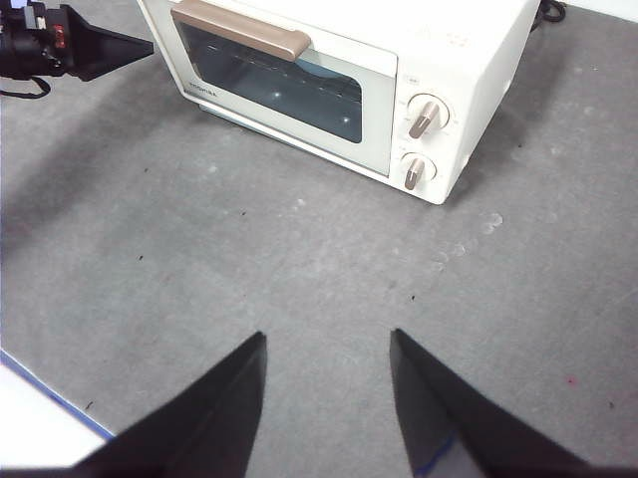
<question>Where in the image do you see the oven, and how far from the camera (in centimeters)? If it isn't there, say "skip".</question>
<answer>(470, 119), 37.3 centimeters</answer>
